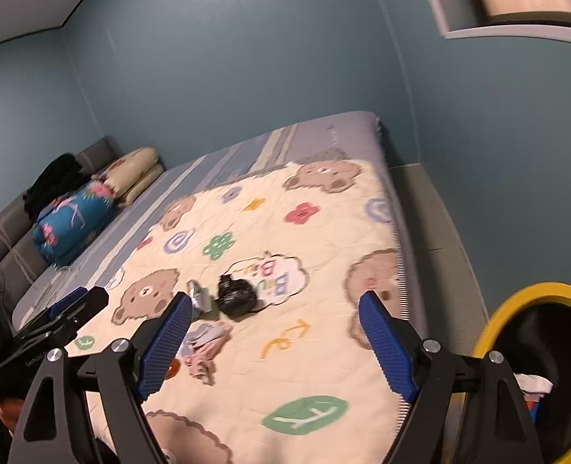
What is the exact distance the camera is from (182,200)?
0.992 m

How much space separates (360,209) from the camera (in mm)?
535

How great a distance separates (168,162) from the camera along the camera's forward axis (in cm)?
206.3

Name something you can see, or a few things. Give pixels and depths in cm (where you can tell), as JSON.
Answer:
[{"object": "crumpled black bag", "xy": [236, 297], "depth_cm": 41.8}, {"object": "cream pillow", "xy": [136, 169], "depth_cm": 170.9}, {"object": "silvery wrapper", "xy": [200, 295], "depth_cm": 45.3}, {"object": "yellow-rimmed bin", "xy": [538, 370]}, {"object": "crumpled pink-grey wrapper", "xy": [203, 344], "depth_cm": 37.8}]

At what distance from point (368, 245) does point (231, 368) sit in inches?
12.37

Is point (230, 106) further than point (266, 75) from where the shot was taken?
Yes

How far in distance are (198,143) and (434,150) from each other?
1.722 m

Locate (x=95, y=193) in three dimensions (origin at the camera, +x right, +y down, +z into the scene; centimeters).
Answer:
(-126.5, -25.0, 132.6)

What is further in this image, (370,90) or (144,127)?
(144,127)

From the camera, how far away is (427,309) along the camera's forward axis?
79.9 cm

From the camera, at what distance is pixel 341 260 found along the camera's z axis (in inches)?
17.23

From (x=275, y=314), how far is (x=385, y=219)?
29.0 cm

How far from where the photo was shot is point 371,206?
0.535m

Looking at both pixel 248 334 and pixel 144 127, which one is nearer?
pixel 248 334

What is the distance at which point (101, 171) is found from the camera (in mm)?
1882

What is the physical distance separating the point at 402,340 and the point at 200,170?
1.646 metres

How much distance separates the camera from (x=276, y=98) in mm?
1563

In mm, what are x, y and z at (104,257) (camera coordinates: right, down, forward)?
(-888, 131, 1011)
